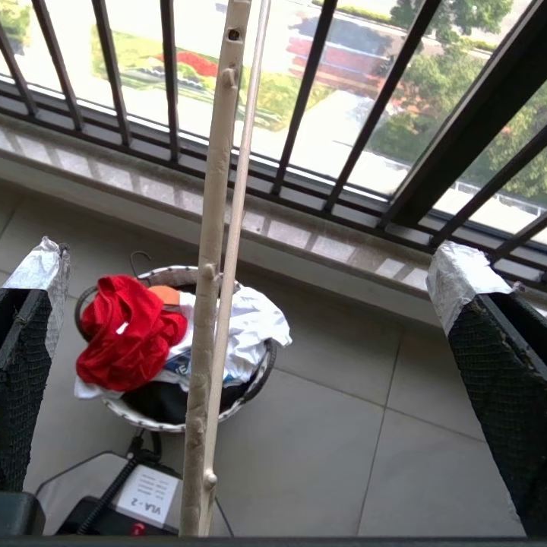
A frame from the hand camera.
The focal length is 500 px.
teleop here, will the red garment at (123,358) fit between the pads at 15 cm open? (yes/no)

No.

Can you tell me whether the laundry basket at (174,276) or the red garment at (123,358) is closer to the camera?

red garment

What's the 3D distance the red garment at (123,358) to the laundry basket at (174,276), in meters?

0.239

